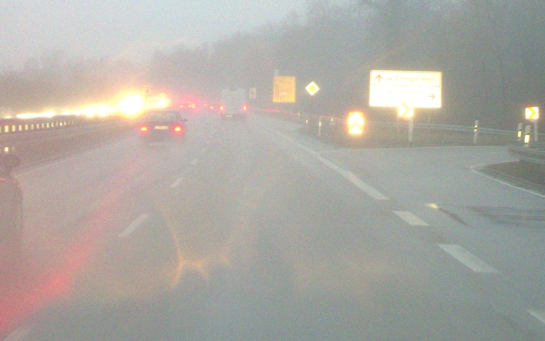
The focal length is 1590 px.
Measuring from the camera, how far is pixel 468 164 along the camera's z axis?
66.7 meters

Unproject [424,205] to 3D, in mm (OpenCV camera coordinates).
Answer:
(6382, 1476, 66942)

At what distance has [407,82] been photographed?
220ft

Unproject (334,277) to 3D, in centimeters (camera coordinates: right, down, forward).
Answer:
(259, 443, 6701)

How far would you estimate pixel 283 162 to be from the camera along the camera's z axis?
198 ft

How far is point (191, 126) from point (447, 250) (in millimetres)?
14614

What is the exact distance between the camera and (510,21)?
66024 mm

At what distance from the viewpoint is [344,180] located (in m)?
60.4

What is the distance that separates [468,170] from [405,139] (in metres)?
4.70

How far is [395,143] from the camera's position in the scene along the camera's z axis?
198ft

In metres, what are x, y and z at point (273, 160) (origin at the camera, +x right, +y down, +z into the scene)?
(0.02, -0.43, 67.33)

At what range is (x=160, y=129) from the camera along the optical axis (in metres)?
57.5

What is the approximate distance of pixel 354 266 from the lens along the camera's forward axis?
220 feet

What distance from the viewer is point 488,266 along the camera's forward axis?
66406 mm
